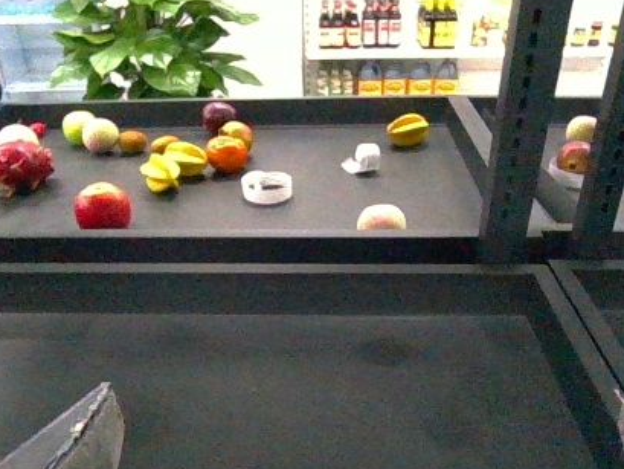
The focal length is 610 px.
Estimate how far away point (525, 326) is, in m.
0.862
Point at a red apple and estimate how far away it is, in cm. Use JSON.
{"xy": [102, 208], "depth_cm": 112.2}
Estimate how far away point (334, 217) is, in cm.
119.6
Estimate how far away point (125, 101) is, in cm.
178.1
